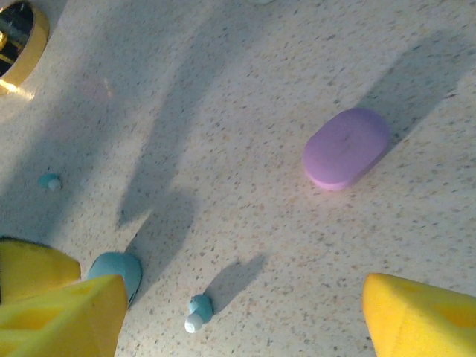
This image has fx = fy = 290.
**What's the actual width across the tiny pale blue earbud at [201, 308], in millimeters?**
Maybe 16 millimeters.

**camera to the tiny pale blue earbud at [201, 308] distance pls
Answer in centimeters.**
Maybe 21.0 centimeters.

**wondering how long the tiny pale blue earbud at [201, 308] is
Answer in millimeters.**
Probably 26 millimeters.

